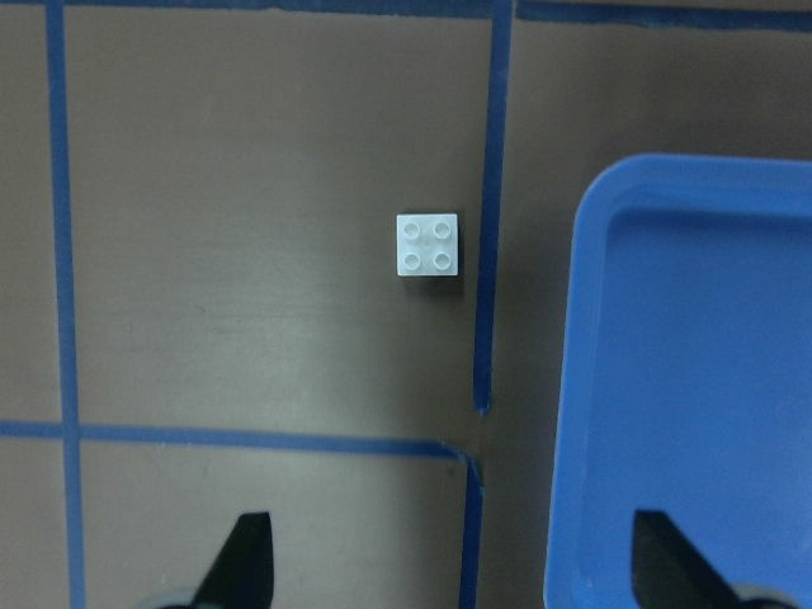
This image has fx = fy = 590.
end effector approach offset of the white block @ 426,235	166 millimeters
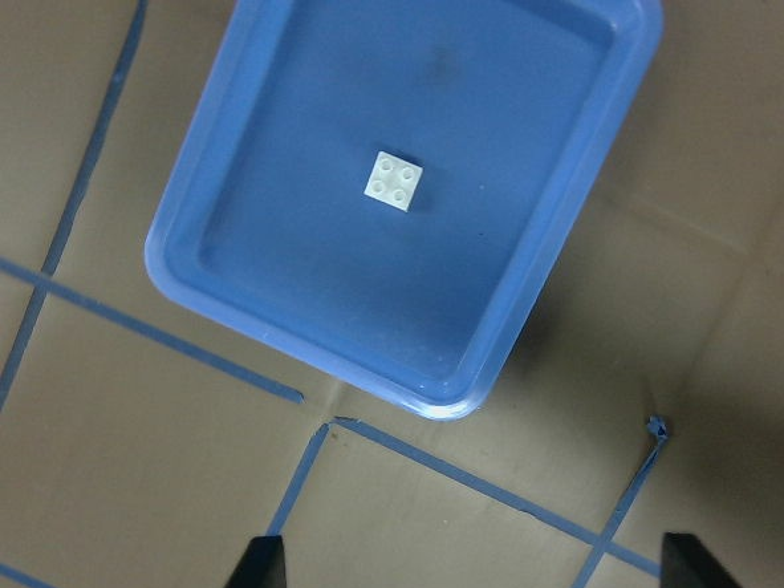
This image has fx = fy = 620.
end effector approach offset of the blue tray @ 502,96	308 millimeters
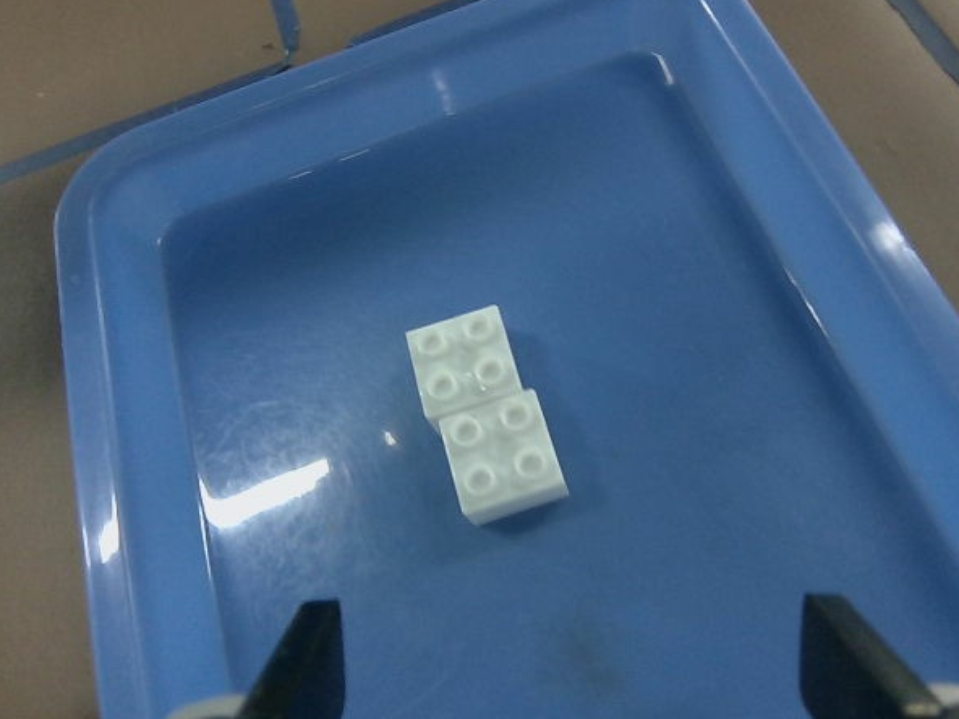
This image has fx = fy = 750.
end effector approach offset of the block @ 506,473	64 millimeters
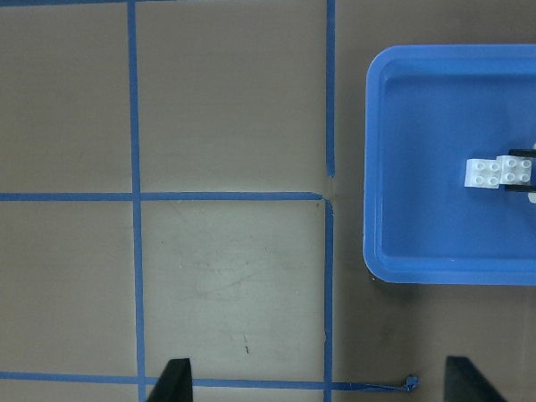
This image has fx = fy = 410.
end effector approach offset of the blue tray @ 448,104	348 millimeters
